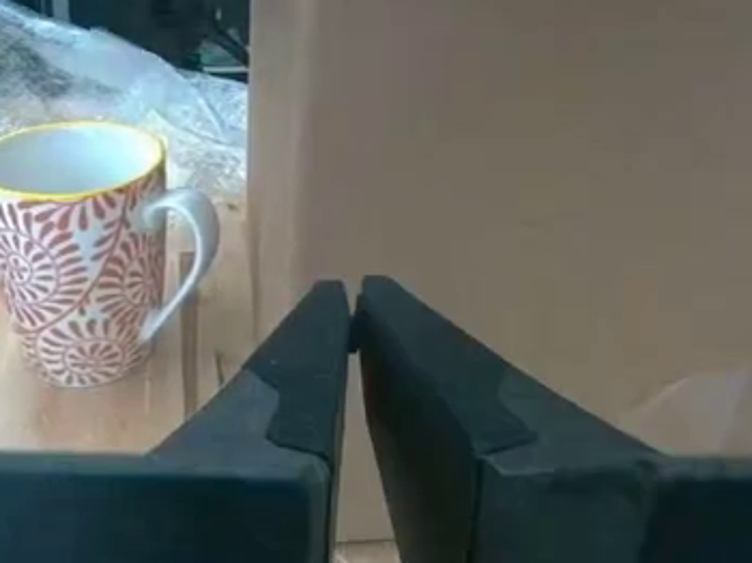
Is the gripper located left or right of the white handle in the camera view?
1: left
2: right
2

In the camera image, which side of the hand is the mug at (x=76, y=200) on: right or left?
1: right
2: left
2

